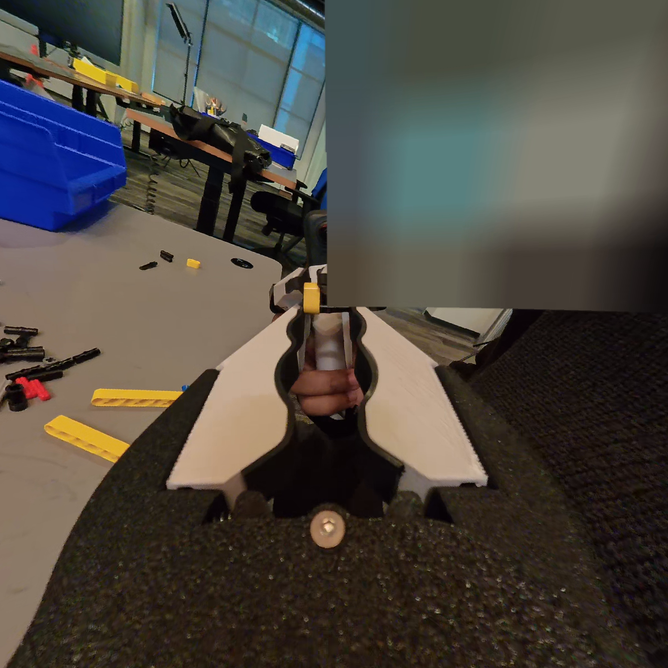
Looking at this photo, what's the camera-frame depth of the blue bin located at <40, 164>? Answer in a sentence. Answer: The blue bin located at <40, 164> has a depth from the camera of 28.6 cm.
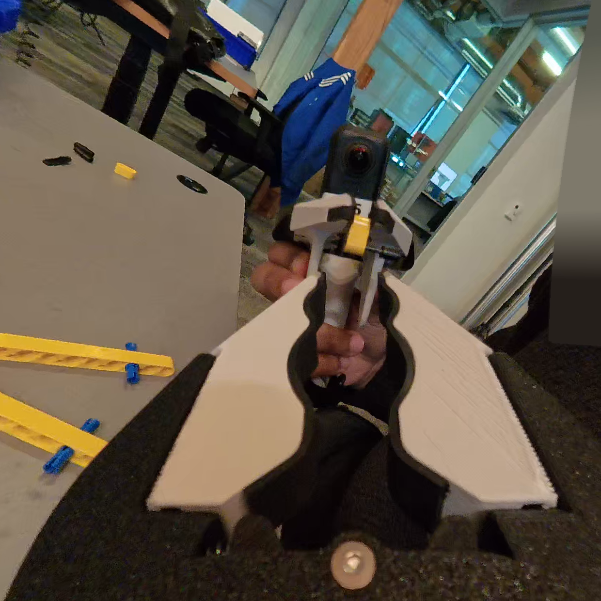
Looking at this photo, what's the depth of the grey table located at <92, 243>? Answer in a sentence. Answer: The grey table located at <92, 243> has a depth from the camera of 27.5 cm.
